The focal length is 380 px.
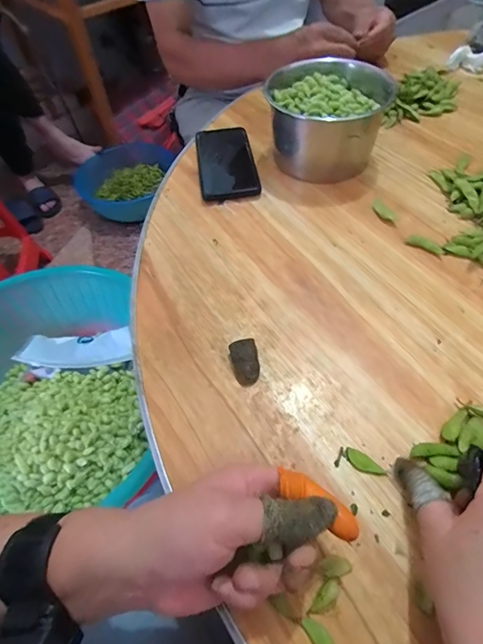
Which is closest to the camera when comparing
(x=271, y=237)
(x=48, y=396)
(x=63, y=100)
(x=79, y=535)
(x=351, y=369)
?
(x=79, y=535)

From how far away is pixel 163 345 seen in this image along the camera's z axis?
0.360 meters

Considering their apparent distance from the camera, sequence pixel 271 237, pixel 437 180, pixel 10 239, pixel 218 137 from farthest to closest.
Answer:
pixel 10 239
pixel 218 137
pixel 437 180
pixel 271 237

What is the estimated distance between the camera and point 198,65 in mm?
782

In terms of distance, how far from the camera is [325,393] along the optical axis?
32.7 cm

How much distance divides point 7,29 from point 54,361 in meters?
1.475

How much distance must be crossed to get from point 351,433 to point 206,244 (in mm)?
259

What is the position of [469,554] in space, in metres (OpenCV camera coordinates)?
(0.120, 0.123, 0.201)

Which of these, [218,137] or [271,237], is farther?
[218,137]

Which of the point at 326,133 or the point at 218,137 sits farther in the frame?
the point at 218,137

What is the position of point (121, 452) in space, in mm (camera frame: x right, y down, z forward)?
(-164, 179, 520)

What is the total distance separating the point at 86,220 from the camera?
5.567 feet

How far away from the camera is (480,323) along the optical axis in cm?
36.1

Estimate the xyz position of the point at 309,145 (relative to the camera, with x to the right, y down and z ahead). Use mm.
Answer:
(86, -224, 479)

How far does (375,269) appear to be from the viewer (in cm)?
40.8

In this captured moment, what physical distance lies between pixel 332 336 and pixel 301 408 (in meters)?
0.081

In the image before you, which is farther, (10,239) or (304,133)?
(10,239)

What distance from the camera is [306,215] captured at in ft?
1.524

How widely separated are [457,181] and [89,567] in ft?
1.711

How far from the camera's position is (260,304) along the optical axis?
15.19 inches

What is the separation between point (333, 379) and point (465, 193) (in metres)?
0.294

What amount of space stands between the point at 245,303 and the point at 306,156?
238mm

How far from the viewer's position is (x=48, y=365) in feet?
2.072
